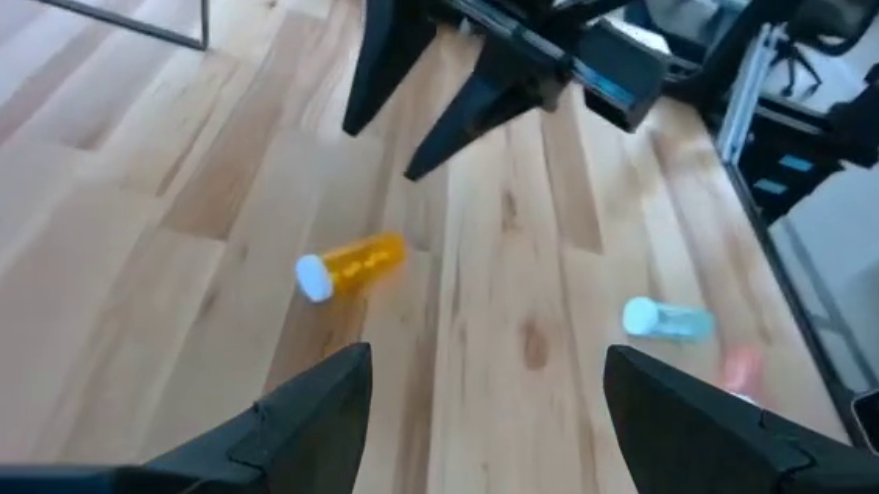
- How wide do my fingers need to spread to hold the orange bottle seen at (335, 271)? (Unit: centimeters)
= 2.8
